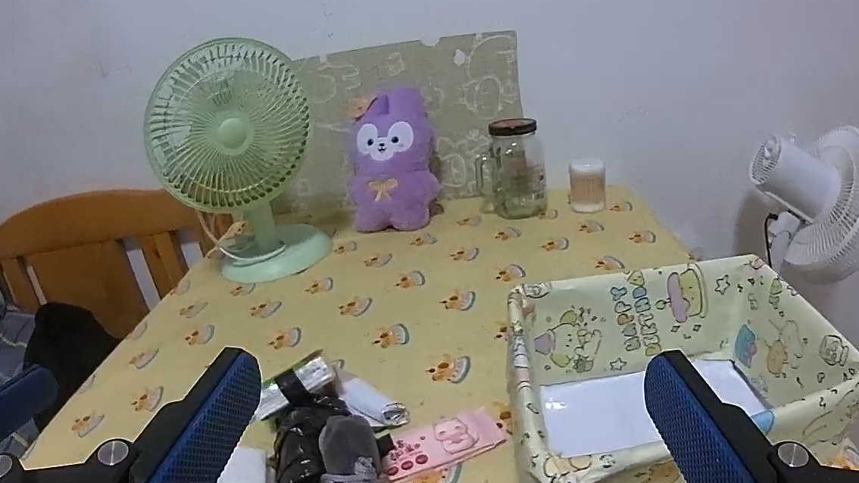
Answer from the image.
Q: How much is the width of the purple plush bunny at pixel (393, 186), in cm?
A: 12.2
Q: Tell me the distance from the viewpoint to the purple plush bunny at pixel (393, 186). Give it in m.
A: 0.702
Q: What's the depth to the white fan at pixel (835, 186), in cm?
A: 59.8
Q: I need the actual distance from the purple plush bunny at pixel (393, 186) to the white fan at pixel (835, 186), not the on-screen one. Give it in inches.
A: 29.6
